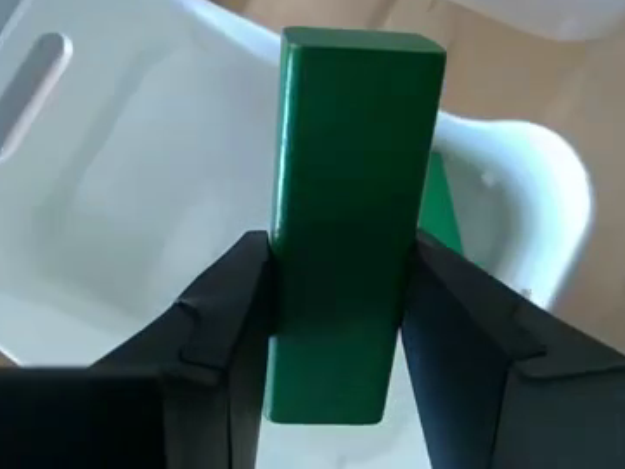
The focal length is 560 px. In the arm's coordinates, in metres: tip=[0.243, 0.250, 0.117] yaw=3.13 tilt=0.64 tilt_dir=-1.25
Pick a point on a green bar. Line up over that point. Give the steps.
Green bar: at (354, 220)
Spot straight below the gripper: (336, 260)
Gap right in the image ~ 0.006 m
Gap up in the image ~ 0.005 m
Image right, in the arm's axes = (cos(yaw), sin(yaw)) = (cos(3.13), sin(3.13)) = (-1.000, 0.012)
Image up, in the arm's axes = (-sin(yaw), cos(yaw)) = (-0.012, -1.000)
Move = gap right * image right + gap up * image up = 0.006 * (-1.000, 0.012) + 0.005 * (-0.012, -1.000) = (-0.006, -0.005) m
New position = tip + move = (0.243, 0.250) + (-0.006, -0.005) = (0.237, 0.245) m
Length of the move = sqrt((-0.006)**2 + (-0.005)**2) = 0.008 m
Lined up before the move (within 0.02 m)? 0.008 < 0.02, so yes
